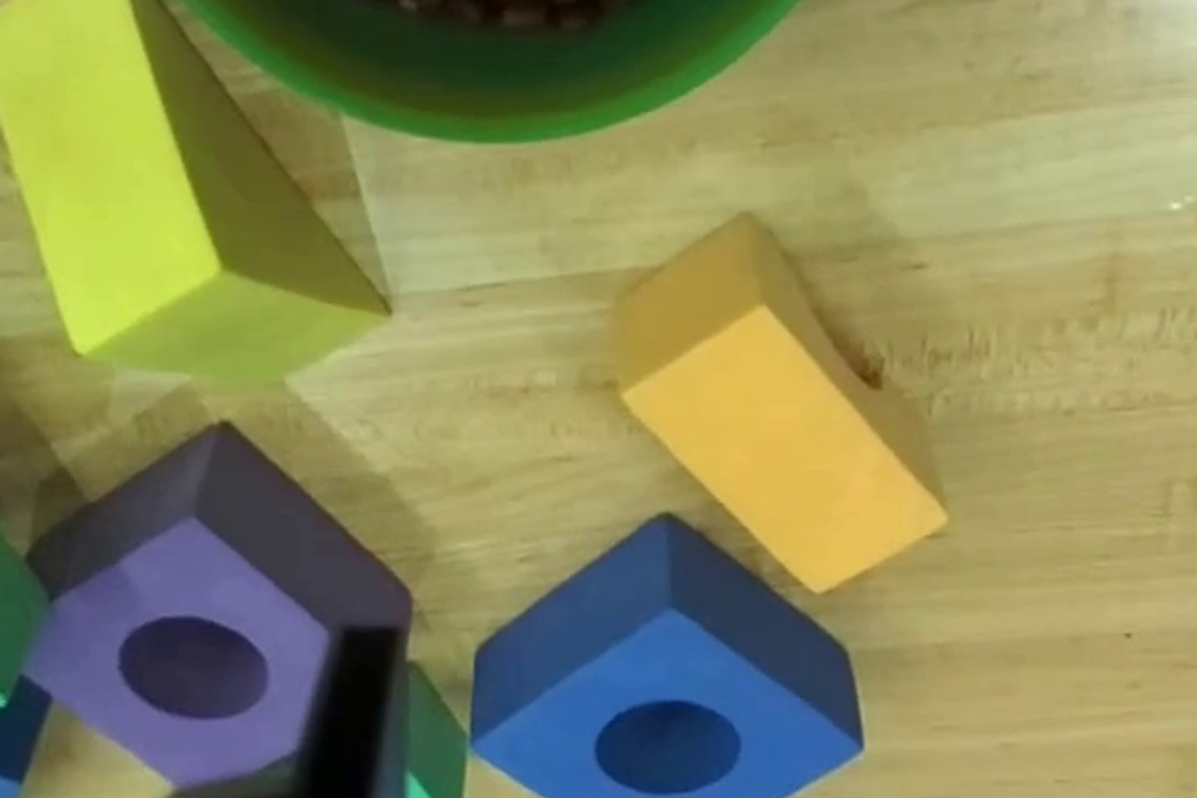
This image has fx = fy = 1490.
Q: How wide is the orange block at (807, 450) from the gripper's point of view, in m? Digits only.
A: 0.040
